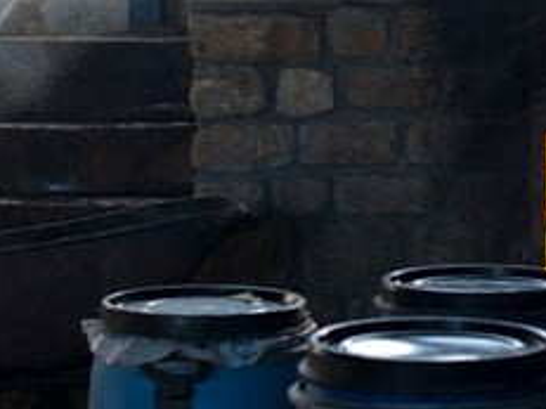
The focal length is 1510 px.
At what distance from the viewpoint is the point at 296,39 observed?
16.7ft

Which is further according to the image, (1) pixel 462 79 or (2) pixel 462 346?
(1) pixel 462 79

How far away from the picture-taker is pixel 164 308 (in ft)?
11.9

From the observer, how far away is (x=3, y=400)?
19.8 ft

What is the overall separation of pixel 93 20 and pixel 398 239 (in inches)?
210

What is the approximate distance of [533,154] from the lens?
5.07 metres

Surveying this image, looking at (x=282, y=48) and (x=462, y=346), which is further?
(x=282, y=48)

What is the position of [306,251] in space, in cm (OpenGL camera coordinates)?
(11, -16, -516)

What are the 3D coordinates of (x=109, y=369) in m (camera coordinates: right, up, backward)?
(-0.37, -0.38, -3.55)

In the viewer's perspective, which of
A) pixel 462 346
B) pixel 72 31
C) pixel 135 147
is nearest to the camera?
pixel 462 346

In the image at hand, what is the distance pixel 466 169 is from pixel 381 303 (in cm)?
148

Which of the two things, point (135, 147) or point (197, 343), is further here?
point (135, 147)

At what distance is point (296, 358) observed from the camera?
349 cm

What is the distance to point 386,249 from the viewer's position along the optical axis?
5135mm

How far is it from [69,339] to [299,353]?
1.39 m

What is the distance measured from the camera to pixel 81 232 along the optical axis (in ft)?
16.0

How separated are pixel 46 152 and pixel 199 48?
2476 mm

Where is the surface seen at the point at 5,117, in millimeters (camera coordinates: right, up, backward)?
(-1424, 474, -8268)

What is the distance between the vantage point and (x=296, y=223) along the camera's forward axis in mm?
5158

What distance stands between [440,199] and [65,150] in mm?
2841

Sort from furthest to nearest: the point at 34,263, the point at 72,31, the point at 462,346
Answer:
1. the point at 72,31
2. the point at 34,263
3. the point at 462,346

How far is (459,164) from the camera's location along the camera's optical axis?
199 inches

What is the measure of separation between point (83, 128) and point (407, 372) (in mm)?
4802
